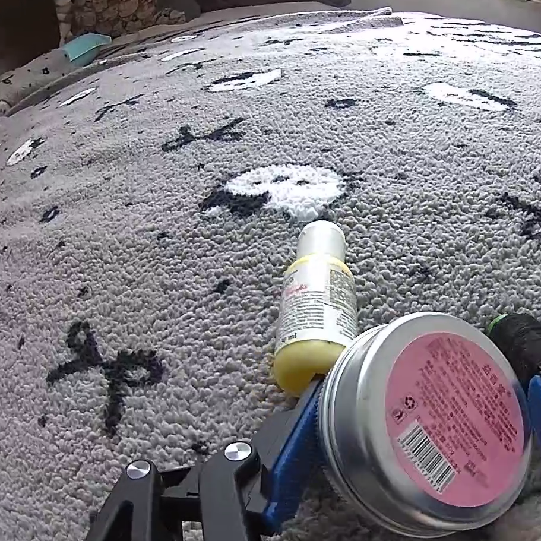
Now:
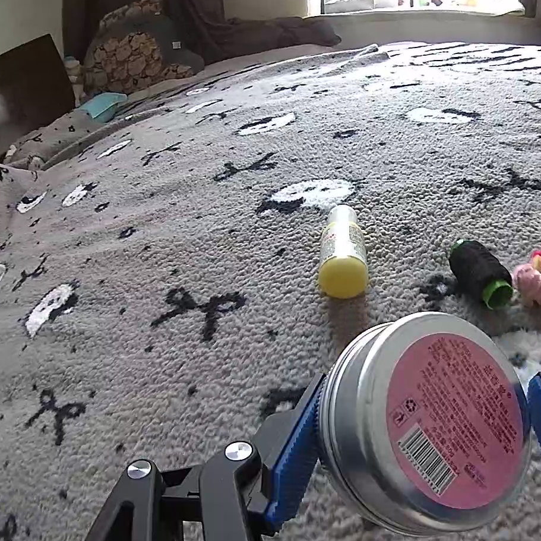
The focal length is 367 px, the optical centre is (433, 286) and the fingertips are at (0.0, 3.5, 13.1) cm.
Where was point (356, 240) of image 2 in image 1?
[343, 303]
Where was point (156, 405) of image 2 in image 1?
[54, 524]
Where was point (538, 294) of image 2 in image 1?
out of view
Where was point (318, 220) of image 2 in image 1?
[285, 234]
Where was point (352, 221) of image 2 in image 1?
[336, 256]
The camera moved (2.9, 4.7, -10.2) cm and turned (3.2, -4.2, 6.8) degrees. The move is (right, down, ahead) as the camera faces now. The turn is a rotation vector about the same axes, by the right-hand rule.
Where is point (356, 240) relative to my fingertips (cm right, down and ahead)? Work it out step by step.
In image 1: (343, 303)
Lens distortion: small
Without the rotation = (343, 303) rotated by (-3.2, 4.2, -6.8) degrees = (374, 332)
Parallax in y = 332 - 240 = 92 px
Pixels from centre = 332 - 286 = 46 px
Depth = (focal length · move down - pixels from centre · move ahead) / parallax = (367 · 4.7 - 46 · (-10.2)) / 92 = (1724.9 - (-469.2)) / 92 = 2194.1 / 92 = 23.8 cm
Right of the camera ≈ -5.2 cm
Down from the camera ≈ -3.0 cm
Offset = (right, down, depth) - fingertips = (-5.2, -3.0, 23.8) - (0.0, 3.5, 13.1) = (-5.2, -6.5, 10.7) cm
Would closing now pinch that exact spot? no
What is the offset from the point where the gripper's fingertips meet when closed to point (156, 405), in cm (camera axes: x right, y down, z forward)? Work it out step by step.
In image 1: (54, 524)
Lens distortion: too large to triangulate
Depth ≈ 16.5 cm
Right of the camera ≈ -16.7 cm
Down from the camera ≈ 7.2 cm
Offset = (right, down, depth) - fingertips = (-16.7, 7.2, 16.5) - (0.0, 3.5, 13.1) = (-16.7, 3.7, 3.4) cm
Would closing now pinch that exact spot? no
